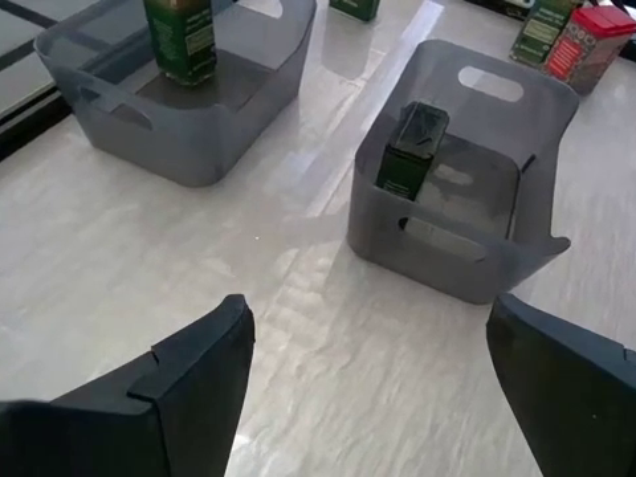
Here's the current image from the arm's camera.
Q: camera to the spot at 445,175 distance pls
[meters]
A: 0.386 meters
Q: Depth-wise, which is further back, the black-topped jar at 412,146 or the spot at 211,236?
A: the spot at 211,236
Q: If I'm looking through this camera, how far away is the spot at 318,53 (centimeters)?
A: 48.2 centimeters
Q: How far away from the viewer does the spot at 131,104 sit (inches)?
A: 11.2 inches
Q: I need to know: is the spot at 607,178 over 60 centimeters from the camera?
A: nope
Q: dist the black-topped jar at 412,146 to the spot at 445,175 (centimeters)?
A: 12.8 centimeters
